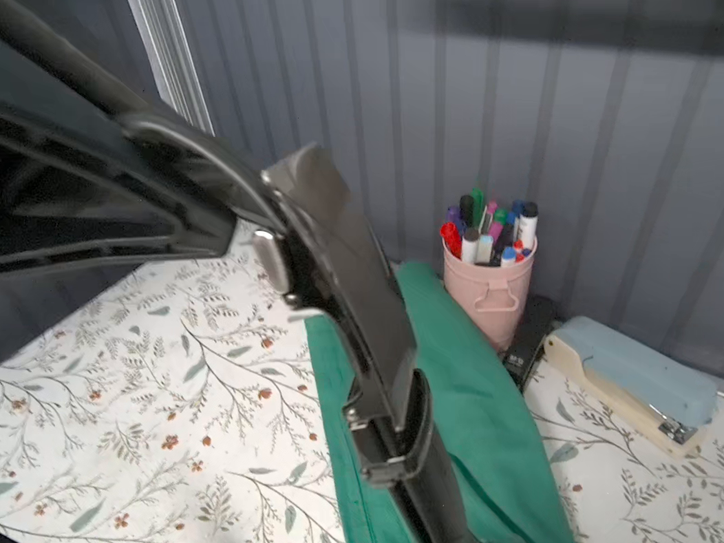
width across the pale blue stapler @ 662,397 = 0.066 m
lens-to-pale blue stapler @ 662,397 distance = 0.398 m
